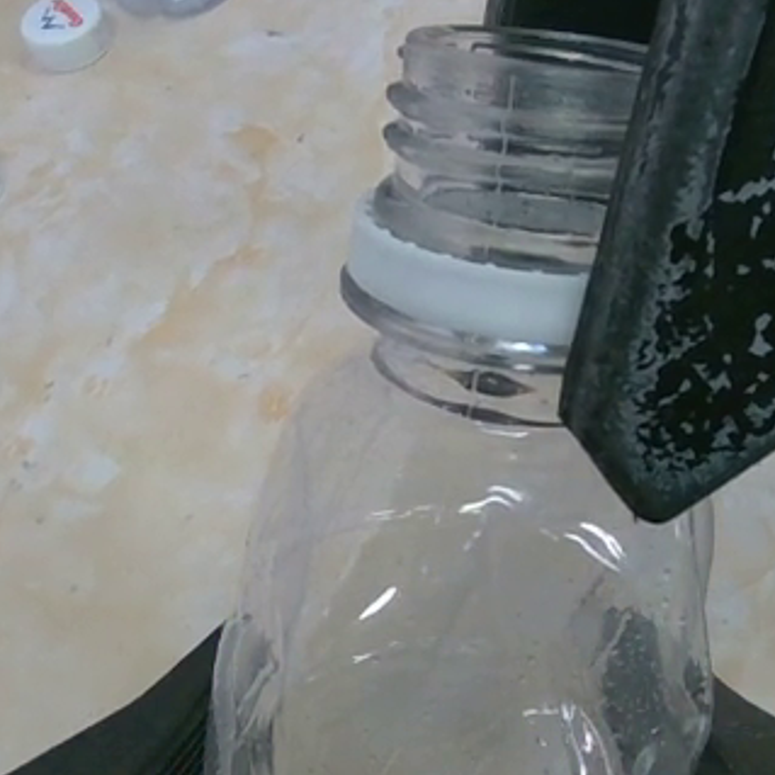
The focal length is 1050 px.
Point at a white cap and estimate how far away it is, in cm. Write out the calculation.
Pixel: (69, 35)
Endpoints: (24, 45), (105, 18)
Apparent size = sqrt((105 - 24)^2 + (45 - 18)^2) = 85 px
Actual size ≈ 3.1 cm
Depth = focal length * actual size / apparent size = 1050 * 3.1 / 85 = 38.3 cm
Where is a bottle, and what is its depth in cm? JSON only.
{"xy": [462, 727], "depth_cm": 8.9}
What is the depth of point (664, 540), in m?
0.10
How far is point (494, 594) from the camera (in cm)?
9.1
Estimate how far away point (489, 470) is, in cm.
9.1
